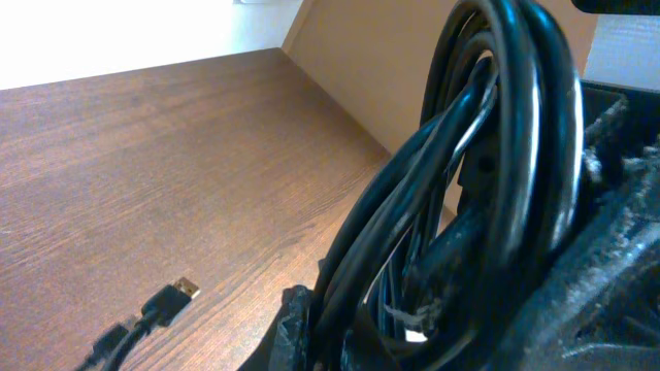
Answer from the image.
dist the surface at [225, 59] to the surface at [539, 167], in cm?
about 79.0 centimetres
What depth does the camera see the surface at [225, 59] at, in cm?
about 75.0 centimetres
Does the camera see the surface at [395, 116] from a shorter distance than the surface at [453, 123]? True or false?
false
